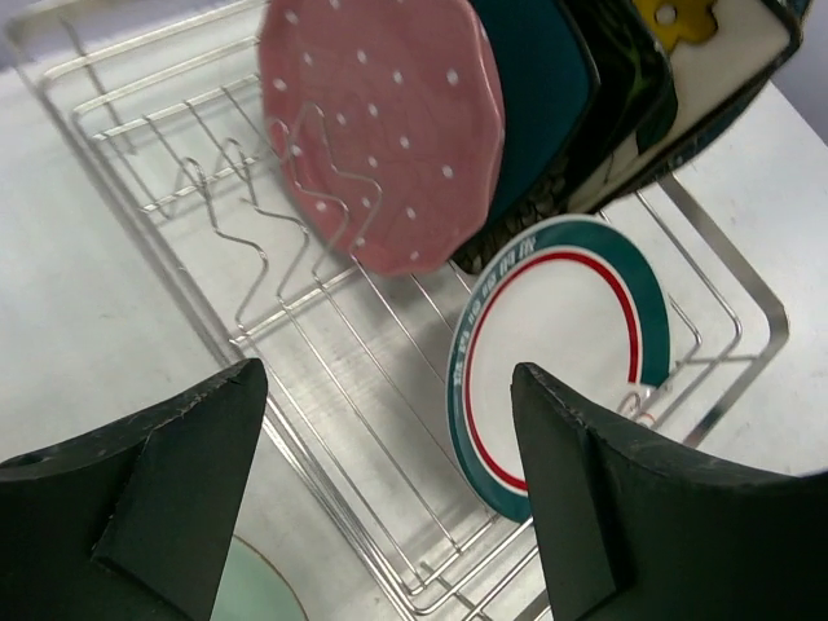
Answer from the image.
- When adding a border on one side to centre the rack at (153, 106), which side gets the border, right or left?
- Left
- If this photo were cropped to just its right half, would most of the rack at (153, 106) survive the crop?
- No
